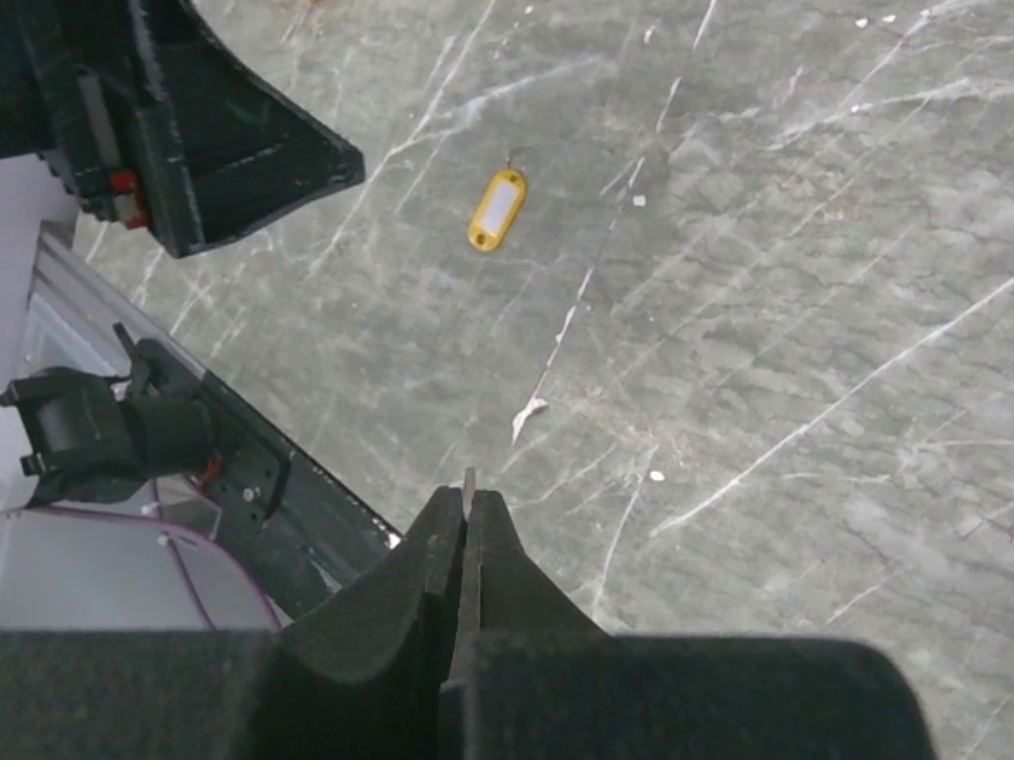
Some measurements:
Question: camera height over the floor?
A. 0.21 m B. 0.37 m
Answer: B. 0.37 m

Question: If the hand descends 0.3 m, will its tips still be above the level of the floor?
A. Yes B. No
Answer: B. No

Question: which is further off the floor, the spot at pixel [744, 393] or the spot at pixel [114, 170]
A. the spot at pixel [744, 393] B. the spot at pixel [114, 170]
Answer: B. the spot at pixel [114, 170]

